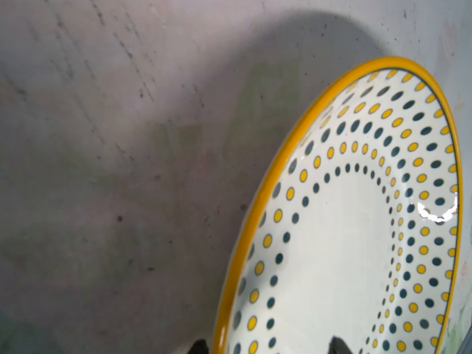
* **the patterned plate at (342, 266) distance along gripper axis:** 2.6 inches
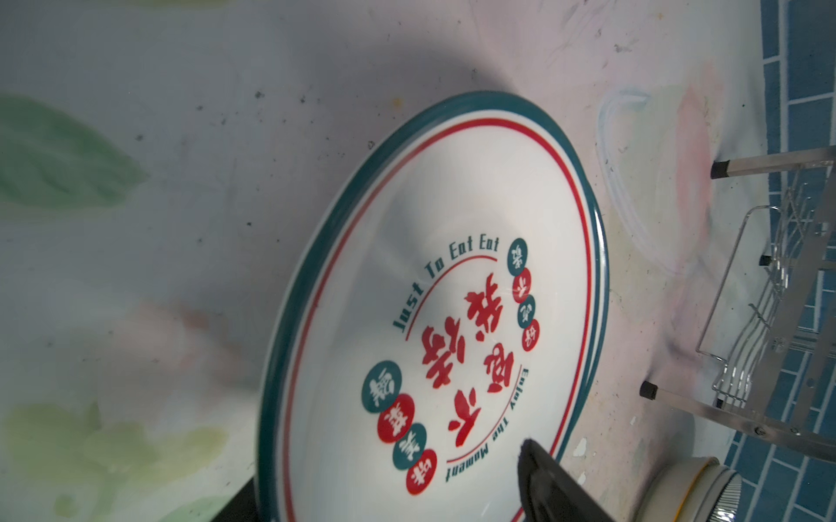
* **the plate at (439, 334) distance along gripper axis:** 1.9 inches
